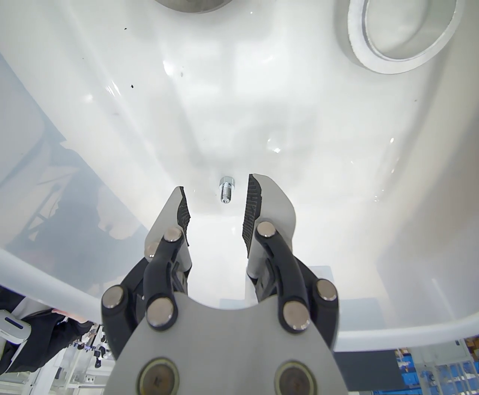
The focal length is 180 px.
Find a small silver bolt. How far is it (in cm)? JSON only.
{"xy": [226, 188], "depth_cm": 14.0}
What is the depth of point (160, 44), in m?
0.085
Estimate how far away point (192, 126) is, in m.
0.115
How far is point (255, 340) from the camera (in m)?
0.051
